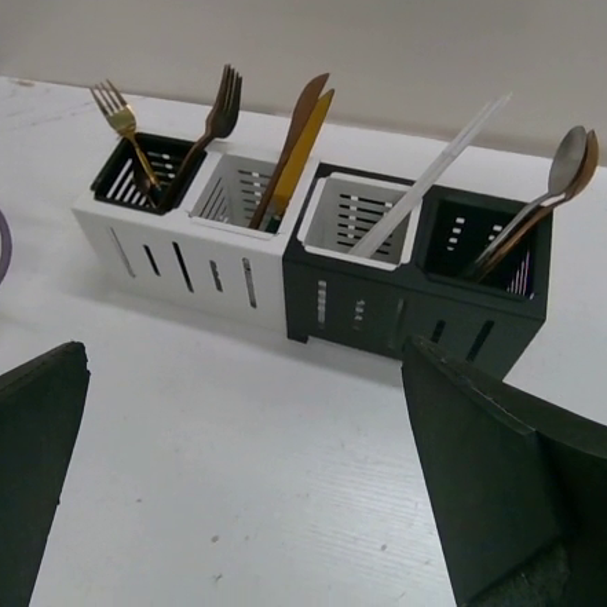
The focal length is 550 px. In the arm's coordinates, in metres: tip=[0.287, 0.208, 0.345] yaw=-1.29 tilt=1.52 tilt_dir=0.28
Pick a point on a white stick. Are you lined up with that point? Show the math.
White stick: at (390, 227)
Spot straight below the gripper: (290, 566)
Error right in the picture ≈ 0.093 m
Error up in the picture ≈ 0.220 m
Picture right, in the arm's axes = (cos(yaw), sin(yaw)) = (cos(-1.29), sin(-1.29)) = (0.277, -0.961)
Picture up, in the arm's axes = (-sin(yaw), cos(yaw)) = (0.961, 0.277)
Move = error right × picture right + error up × picture up = 0.093 × (0.277, -0.961) + 0.220 × (0.961, 0.277) = (0.237, -0.028) m
New position = tip + move = (0.287, 0.208) + (0.237, -0.028) = (0.524, 0.180) m
Distance to move = √(0.237² + (-0.028)²) = 0.239 m
Lined up (within 0.02 m)? 0.239 ≥ 0.02, so no
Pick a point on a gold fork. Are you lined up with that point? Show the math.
Gold fork: at (112, 103)
Spot straight below the gripper: (290, 566)
Error right in the picture ≈ -0.141 m
Error up in the picture ≈ 0.351 m
Picture right, in the arm's axes = (cos(yaw), sin(yaw)) = (cos(-1.29), sin(-1.29)) = (0.277, -0.961)
Picture up, in the arm's axes = (-sin(yaw), cos(yaw)) = (0.961, 0.277)
Move = error right × picture right + error up × picture up = -0.141 × (0.277, -0.961) + 0.351 × (0.961, 0.277) = (0.298, 0.233) m
New position = tip + move = (0.287, 0.208) + (0.298, 0.233) = (0.585, 0.441) m
Distance to move = √(0.298² + 0.233²) = 0.378 m
Lined up (within 0.02 m)? 0.378 ≥ 0.02, so no
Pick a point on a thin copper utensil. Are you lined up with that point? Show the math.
Thin copper utensil: at (310, 94)
Spot straight below the gripper: (290, 566)
Error right in the picture ≈ 0.034 m
Error up in the picture ≈ 0.302 m
Picture right, in the arm's axes = (cos(yaw), sin(yaw)) = (cos(-1.29), sin(-1.29)) = (0.277, -0.961)
Picture up, in the arm's axes = (-sin(yaw), cos(yaw)) = (0.961, 0.277)
Move = error right × picture right + error up × picture up = 0.034 × (0.277, -0.961) + 0.302 × (0.961, 0.277) = (0.300, 0.051) m
New position = tip + move = (0.287, 0.208) + (0.300, 0.051) = (0.587, 0.259) m
Distance to move = √(0.300² + 0.051²) = 0.304 m
Lined up (within 0.02 m)? 0.304 ≥ 0.02, so no
